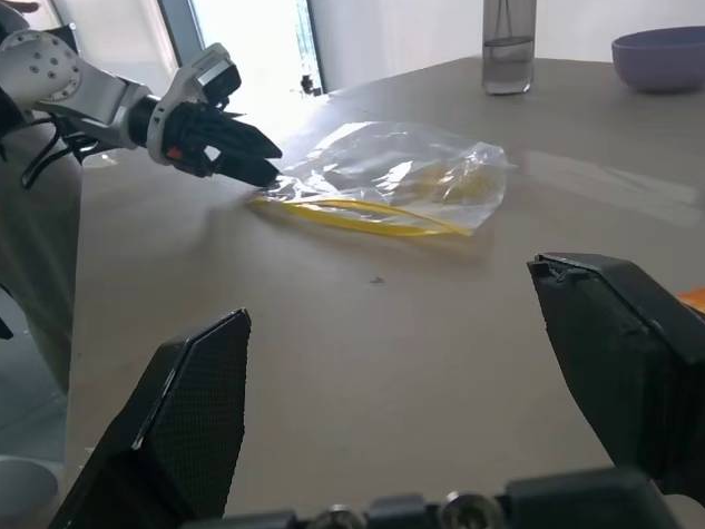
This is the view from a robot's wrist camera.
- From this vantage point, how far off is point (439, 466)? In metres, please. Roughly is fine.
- About 0.18 m.
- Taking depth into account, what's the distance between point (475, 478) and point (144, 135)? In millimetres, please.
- About 414 mm.
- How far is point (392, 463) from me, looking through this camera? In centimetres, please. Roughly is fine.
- About 18 cm.
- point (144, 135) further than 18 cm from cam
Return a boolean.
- True
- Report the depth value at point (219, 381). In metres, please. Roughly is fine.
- About 0.08 m.
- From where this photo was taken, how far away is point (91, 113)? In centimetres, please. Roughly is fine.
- About 41 cm.
